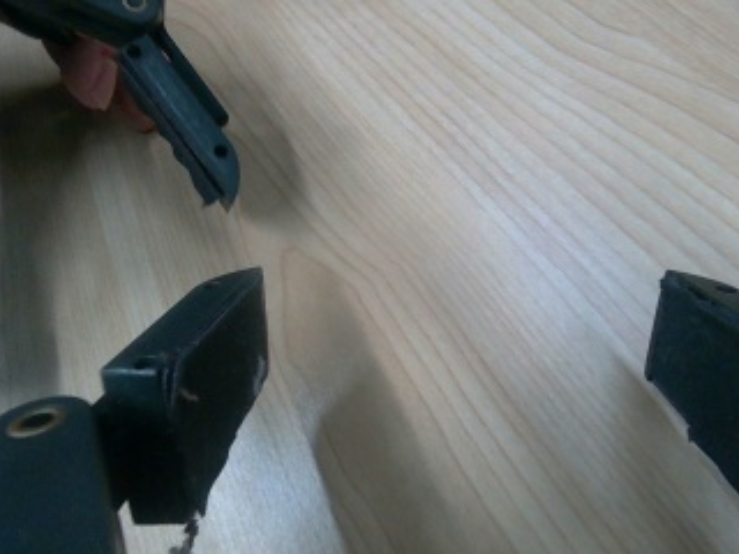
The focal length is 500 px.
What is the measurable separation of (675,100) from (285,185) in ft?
0.389

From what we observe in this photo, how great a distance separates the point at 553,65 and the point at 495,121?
3.0cm

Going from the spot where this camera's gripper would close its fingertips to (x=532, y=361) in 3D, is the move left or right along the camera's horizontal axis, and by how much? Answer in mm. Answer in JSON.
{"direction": "right", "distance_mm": 19}

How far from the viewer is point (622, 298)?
0.114 metres

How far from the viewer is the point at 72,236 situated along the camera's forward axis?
16.4cm

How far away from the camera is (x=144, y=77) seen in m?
0.115

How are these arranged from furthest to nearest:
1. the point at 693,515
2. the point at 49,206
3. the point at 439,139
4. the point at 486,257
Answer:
1. the point at 49,206
2. the point at 439,139
3. the point at 486,257
4. the point at 693,515

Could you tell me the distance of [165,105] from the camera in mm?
117

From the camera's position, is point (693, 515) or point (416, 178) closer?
point (693, 515)

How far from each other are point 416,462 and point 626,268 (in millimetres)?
68

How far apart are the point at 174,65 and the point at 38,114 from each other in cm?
10.9

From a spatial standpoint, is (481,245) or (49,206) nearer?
(481,245)

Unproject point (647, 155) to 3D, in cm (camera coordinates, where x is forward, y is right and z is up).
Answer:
(13.2, 7.7, 3.3)

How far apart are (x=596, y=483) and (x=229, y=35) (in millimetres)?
202

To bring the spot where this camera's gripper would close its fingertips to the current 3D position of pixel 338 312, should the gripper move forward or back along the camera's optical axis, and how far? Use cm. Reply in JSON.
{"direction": "forward", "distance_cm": 1.8}

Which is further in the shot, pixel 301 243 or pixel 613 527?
pixel 301 243

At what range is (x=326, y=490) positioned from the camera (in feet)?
0.353

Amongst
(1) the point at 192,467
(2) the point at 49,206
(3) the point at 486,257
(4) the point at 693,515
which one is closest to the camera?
(1) the point at 192,467

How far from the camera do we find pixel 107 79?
0.139m

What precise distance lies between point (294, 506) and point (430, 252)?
0.068 m

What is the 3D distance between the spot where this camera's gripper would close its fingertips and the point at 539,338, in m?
0.023

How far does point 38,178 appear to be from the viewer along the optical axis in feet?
0.600

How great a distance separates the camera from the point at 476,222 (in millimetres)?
134

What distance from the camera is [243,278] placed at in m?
0.084

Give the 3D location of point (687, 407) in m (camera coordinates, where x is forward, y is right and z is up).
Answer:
(0.077, 0.051, -0.021)

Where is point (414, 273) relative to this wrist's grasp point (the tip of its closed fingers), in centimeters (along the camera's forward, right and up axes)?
(1.9, -0.6, 0.7)

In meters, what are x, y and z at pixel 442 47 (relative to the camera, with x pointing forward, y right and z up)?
(0.174, 0.026, 0.080)
